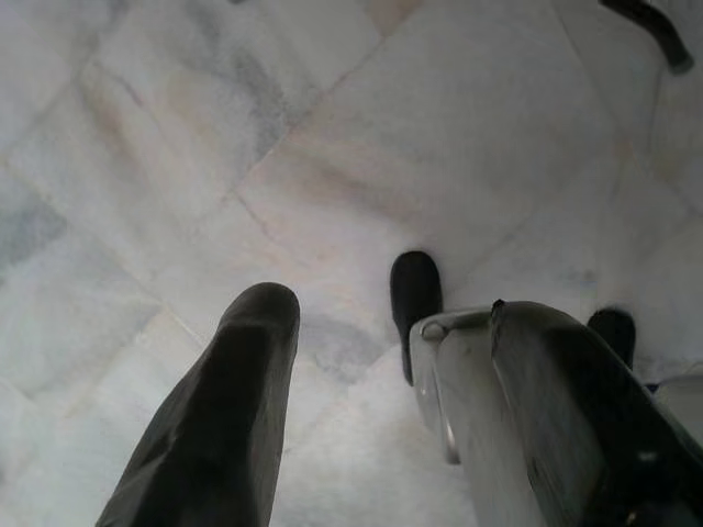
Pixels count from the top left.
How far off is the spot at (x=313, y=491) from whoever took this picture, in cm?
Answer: 66.8 cm.
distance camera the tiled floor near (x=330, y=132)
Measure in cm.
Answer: Around 63.2 cm.
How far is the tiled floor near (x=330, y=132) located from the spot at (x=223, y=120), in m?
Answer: Close to 0.156 m.
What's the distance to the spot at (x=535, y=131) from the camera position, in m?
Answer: Roughly 0.623 m.
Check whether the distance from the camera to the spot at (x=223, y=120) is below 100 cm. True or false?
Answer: True.
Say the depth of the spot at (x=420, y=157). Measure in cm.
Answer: Roughly 63.0 cm from the viewpoint.
